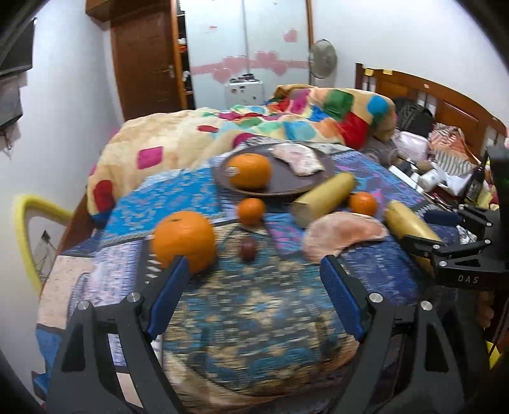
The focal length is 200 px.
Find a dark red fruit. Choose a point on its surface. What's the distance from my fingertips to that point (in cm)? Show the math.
Where the fingertips would meet: pixel (254, 256), depth ≈ 13.1 cm
Dark red fruit: pixel (249, 249), depth ≈ 18.8 cm
Forward = object depth - fingertip depth = 18.8 - 13.1 = 5.7 cm
Right of the fingertips ≈ -0.5 cm
Down from the fingertips ≈ 0.8 cm
Straight-line distance = √(forward² + right² + down²) = √(5.7² + (-0.5)² + 0.8²) = 5.8 cm
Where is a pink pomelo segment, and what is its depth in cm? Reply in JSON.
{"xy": [301, 159], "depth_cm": 31.4}
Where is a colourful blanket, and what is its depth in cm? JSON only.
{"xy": [286, 121], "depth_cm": 67.5}
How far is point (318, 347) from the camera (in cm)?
11.1
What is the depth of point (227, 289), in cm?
16.6
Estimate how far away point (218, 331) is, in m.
0.131
